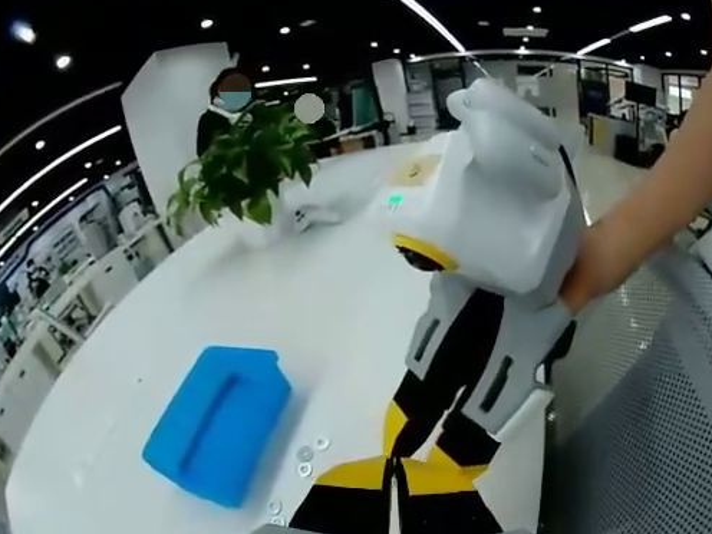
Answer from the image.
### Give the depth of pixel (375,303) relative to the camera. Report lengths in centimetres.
41

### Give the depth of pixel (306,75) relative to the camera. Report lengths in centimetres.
467

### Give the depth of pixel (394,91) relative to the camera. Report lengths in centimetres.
501

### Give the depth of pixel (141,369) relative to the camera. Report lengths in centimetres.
44

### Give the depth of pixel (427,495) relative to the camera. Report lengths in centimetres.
7

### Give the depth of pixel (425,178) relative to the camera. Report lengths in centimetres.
10

